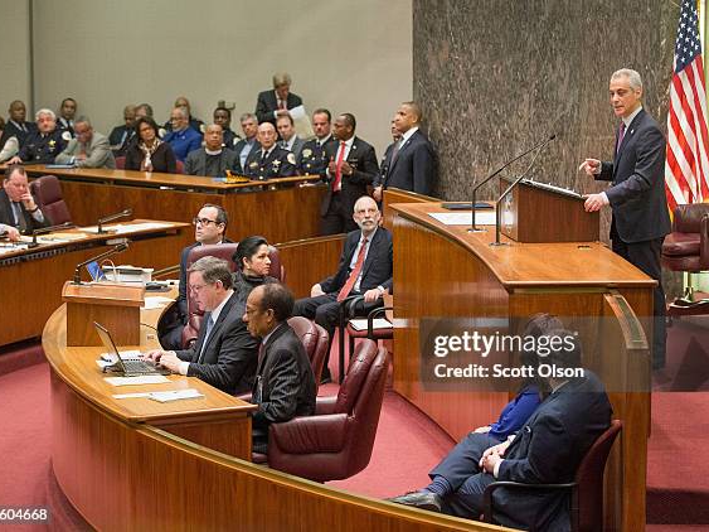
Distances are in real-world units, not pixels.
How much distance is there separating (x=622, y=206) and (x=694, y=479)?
5.15 feet

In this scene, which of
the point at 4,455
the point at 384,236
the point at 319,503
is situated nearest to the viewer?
the point at 319,503

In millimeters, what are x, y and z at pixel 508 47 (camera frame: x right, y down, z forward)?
(1096, -1558, 9433)

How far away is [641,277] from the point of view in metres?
5.31

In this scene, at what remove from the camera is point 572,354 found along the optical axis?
4835 mm

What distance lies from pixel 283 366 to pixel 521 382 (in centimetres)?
98

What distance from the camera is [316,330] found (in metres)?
6.21

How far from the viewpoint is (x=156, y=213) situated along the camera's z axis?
12.1 m

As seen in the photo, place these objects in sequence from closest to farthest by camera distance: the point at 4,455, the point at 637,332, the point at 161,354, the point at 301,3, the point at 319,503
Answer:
the point at 319,503 → the point at 637,332 → the point at 161,354 → the point at 4,455 → the point at 301,3

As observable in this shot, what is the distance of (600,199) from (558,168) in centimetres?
300

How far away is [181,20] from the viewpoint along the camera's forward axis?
16.9m

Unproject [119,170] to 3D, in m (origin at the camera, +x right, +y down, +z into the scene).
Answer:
(-2.34, -0.95, 13.13)

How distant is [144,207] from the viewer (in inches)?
481

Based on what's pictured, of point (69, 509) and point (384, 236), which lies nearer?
point (69, 509)

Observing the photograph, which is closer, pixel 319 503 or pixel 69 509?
pixel 319 503

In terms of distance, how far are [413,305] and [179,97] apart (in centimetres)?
971

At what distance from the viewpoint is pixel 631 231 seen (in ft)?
21.6

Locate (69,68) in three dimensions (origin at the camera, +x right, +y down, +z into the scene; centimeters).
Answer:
(-393, -272, 1825)

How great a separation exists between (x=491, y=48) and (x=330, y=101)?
5594mm

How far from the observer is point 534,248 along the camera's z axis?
619cm

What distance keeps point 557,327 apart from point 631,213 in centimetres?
177

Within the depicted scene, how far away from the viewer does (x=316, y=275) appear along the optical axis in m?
11.0
